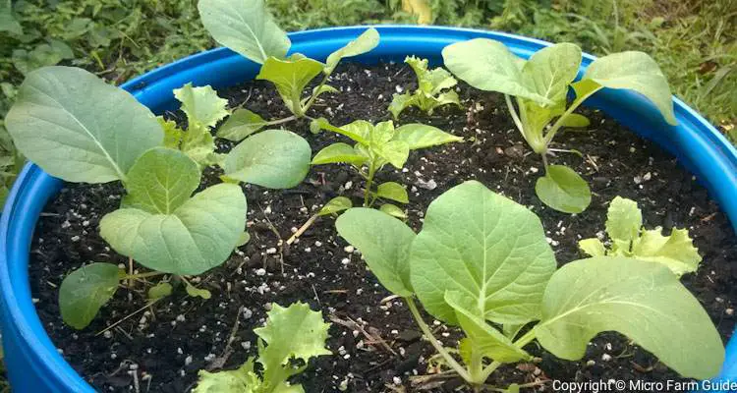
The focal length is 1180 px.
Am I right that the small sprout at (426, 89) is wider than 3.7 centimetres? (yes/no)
yes
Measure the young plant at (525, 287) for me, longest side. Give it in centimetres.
24.1
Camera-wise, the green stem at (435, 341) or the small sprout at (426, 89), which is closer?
green stem
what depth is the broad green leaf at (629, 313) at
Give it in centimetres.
67.4
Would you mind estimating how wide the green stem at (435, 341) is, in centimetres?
0.4
